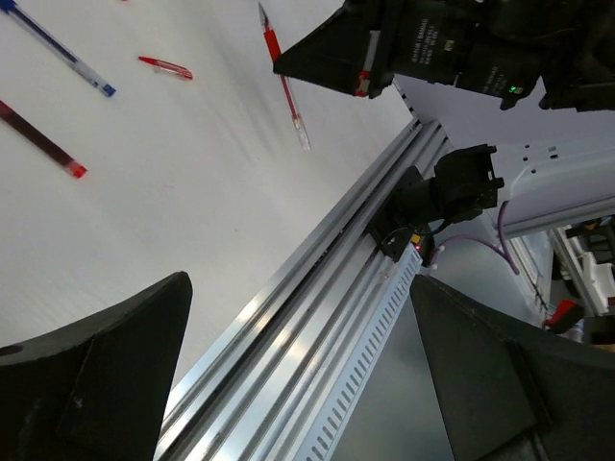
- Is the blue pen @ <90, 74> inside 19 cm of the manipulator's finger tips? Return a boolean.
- False
